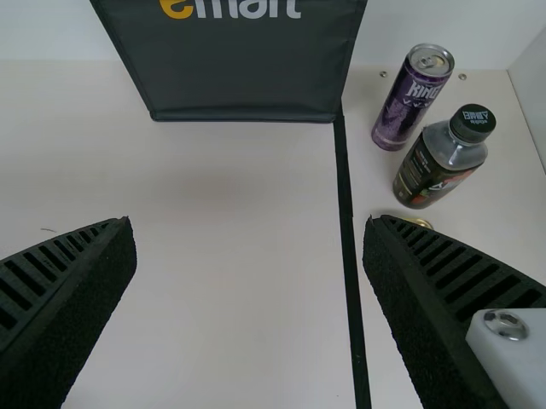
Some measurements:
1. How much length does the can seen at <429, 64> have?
Somewhere around 0.155 m.
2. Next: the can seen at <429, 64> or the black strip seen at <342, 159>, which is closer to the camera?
The can sits closer.
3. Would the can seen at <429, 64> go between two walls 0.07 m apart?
yes
